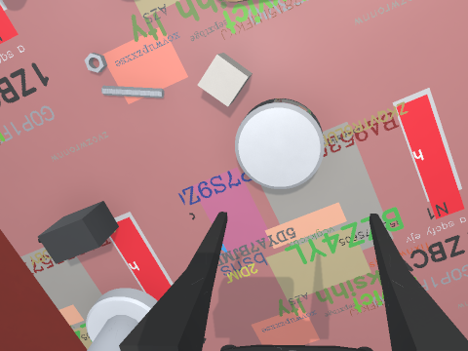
gripper tip distance to the block at pixel (79, 232): 310 mm
the driver bit forward distance from tips along the approach axis: 233 mm
gripper advance to level with the can: 196 mm
the nut range from camera: 400 mm
the driver bit offset left or right of the fingertips: left by 161 mm
